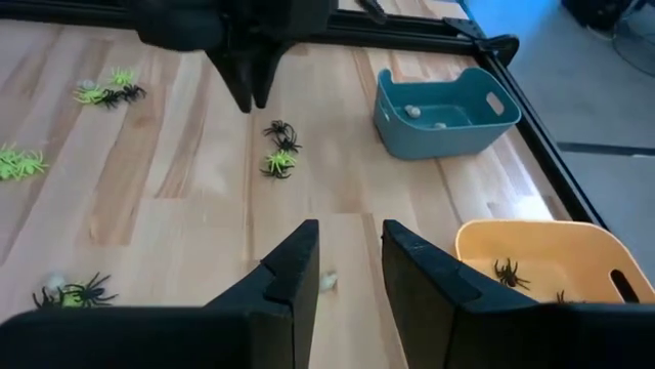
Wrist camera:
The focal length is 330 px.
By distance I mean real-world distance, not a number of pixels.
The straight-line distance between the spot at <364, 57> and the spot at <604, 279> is 38.8 cm.
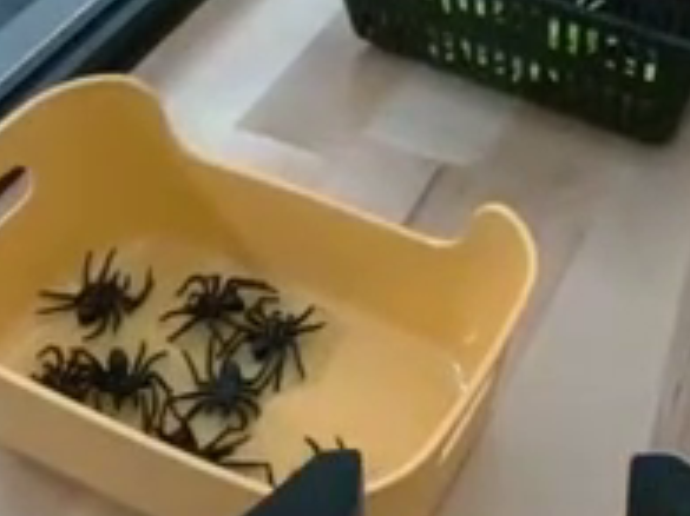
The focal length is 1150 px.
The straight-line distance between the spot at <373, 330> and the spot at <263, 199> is 4.9 cm.
